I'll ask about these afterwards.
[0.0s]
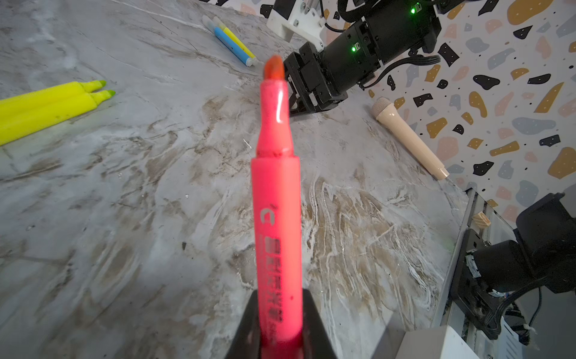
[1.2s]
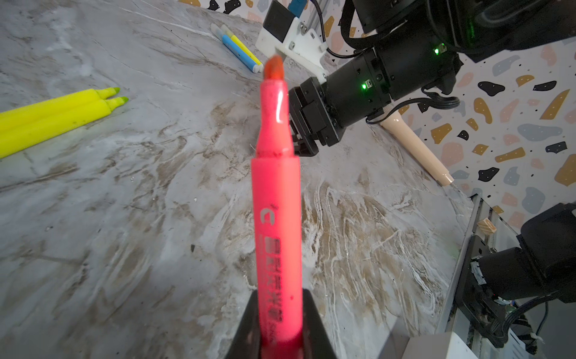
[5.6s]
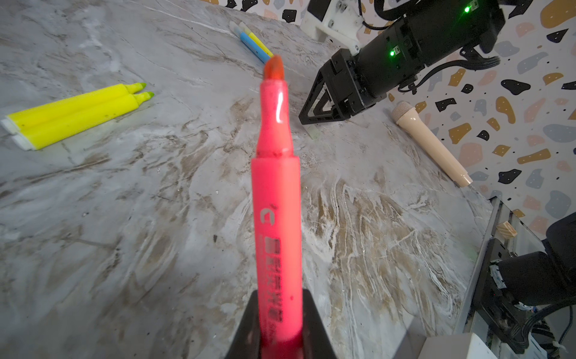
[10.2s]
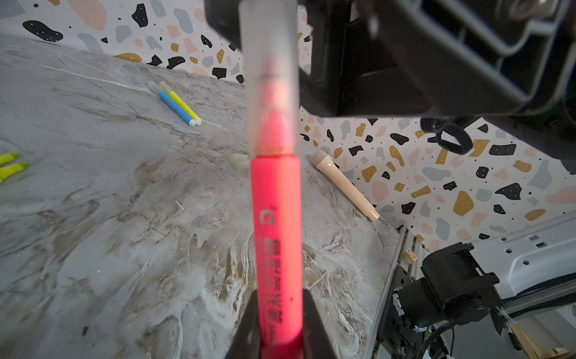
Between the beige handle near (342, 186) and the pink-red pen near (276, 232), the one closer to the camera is the pink-red pen.
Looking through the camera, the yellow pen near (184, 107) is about 429 mm away.
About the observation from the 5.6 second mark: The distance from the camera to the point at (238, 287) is 176 mm.
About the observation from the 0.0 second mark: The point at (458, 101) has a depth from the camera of 528 mm.
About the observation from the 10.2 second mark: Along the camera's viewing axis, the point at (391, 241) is 534 mm out.
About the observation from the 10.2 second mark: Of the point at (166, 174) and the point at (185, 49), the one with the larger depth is the point at (185, 49).
